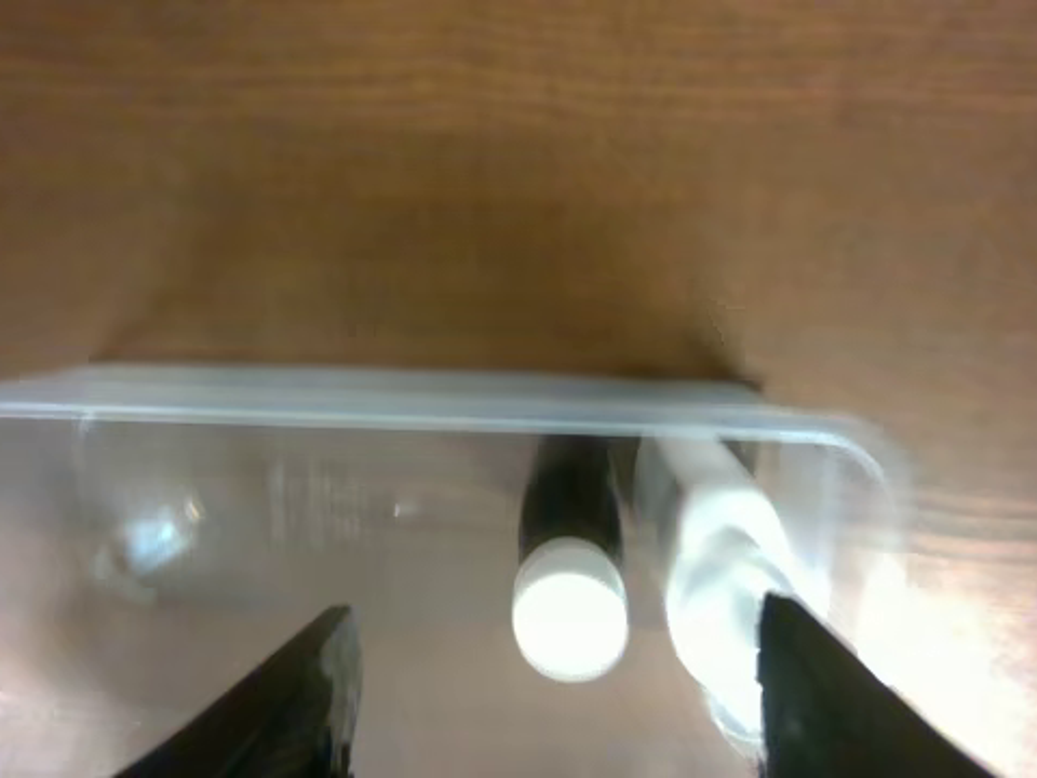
How much jaw opening does the white cap at (569, 584) require? A rough figure will do. Approx. 0.03 m
Estimate the distance from the camera to the white cap at (569, 584). A rough figure will do. Approx. 0.18 m
